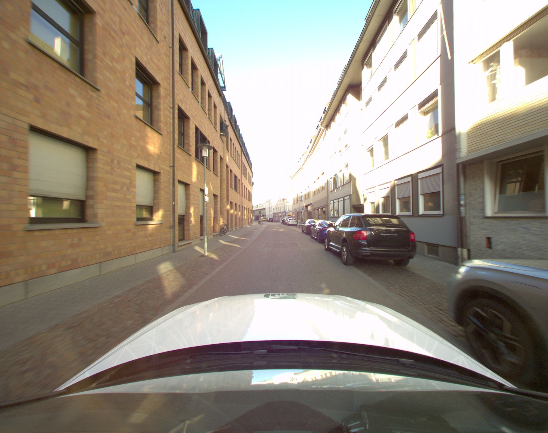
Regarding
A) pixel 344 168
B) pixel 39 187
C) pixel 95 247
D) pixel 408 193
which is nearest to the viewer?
pixel 39 187

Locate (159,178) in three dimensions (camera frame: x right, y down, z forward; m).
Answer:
(-5.06, -1.56, 8.74)

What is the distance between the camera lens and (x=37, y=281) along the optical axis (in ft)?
14.0

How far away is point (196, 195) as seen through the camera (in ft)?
41.4

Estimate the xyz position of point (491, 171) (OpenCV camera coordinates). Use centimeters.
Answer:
(582, -116, 558)

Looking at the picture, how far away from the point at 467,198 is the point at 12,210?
10836 mm

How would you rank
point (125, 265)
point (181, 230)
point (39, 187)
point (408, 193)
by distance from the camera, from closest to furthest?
point (39, 187), point (125, 265), point (408, 193), point (181, 230)

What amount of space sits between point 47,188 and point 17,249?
4.94 ft

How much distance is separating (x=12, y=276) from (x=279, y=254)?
6645 mm

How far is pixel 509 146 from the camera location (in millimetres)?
4549

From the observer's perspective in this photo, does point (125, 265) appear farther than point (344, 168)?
No

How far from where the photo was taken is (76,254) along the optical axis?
5085mm

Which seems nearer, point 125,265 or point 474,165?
point 474,165

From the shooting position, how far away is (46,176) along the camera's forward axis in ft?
15.4

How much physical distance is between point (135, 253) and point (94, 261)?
1566 millimetres

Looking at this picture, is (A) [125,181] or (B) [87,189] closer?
(B) [87,189]

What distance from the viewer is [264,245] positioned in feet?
37.3

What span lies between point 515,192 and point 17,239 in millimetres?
12111

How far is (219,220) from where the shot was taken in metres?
18.1

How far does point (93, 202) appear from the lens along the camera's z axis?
572 centimetres

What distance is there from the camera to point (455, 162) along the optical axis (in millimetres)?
5988

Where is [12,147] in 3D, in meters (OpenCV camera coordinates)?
(-5.02, -1.27, 3.88)

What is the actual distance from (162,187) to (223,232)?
11741 mm
